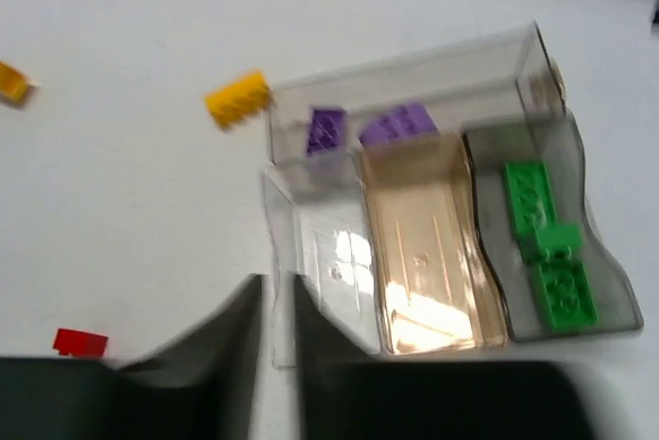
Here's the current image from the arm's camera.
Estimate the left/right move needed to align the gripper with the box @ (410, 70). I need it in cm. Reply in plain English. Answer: The lateral shift required before the jaws line up with the box @ (410, 70) is 11.6 cm to the right.
